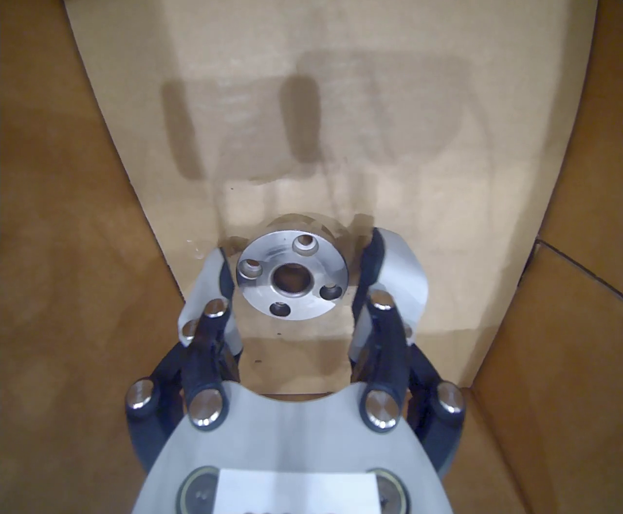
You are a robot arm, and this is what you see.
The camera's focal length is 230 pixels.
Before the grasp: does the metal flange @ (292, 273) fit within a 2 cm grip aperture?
no
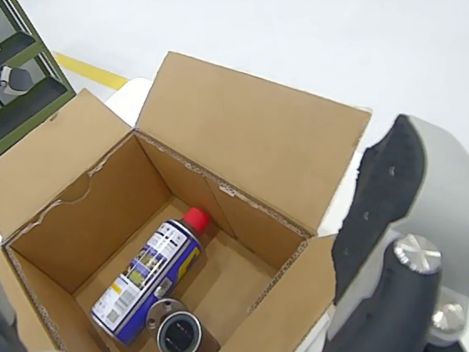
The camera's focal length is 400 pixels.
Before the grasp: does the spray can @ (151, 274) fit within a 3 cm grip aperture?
no
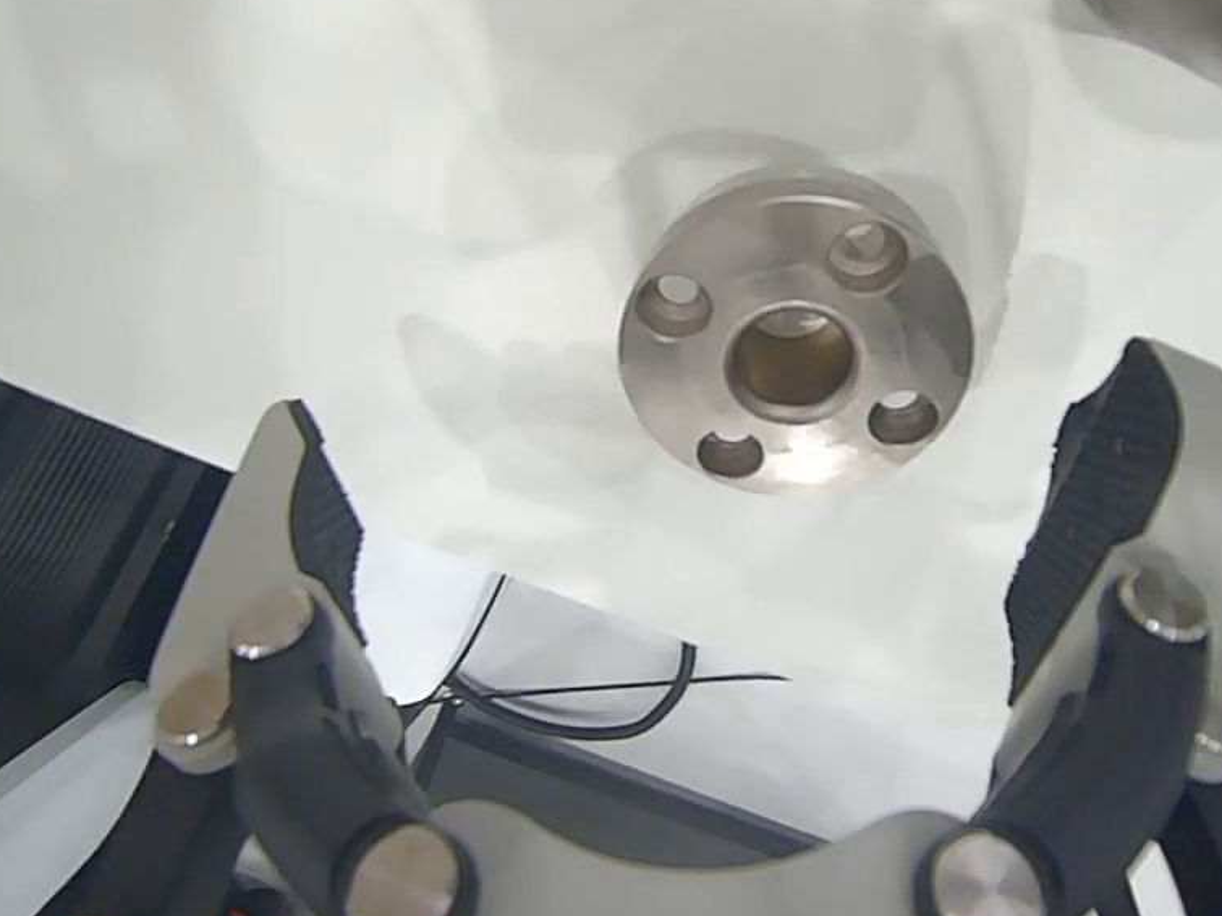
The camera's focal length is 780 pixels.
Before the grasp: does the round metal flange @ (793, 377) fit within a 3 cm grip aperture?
no
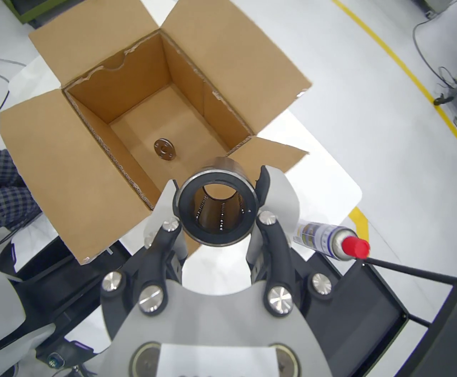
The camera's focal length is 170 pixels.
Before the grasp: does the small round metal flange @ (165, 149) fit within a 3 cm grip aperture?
no
